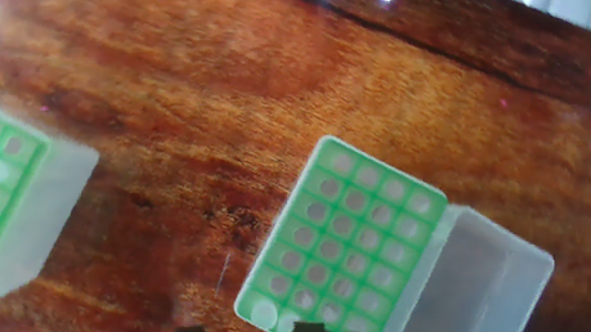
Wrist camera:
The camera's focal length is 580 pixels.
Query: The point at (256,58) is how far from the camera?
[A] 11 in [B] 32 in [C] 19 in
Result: C
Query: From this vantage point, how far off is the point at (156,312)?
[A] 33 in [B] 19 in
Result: B
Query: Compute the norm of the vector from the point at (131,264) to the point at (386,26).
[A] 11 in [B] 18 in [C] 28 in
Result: A
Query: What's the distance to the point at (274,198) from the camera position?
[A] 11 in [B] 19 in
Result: B
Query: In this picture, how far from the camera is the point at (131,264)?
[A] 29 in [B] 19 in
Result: B
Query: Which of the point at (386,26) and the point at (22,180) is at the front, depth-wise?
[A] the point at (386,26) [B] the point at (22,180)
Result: B
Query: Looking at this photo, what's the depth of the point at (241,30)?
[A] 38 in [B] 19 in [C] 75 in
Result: B
